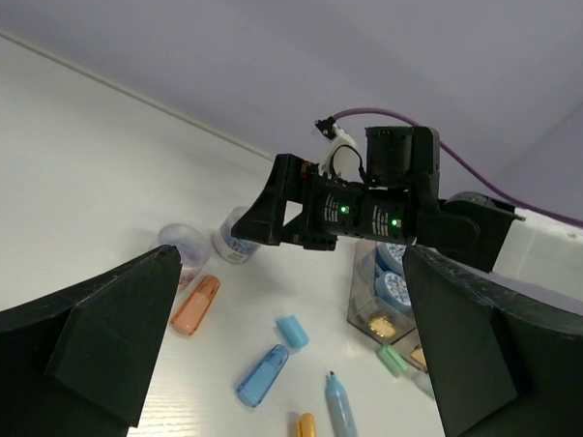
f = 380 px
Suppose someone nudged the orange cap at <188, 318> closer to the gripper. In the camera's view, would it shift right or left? Right.
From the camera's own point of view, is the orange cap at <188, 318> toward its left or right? Left.
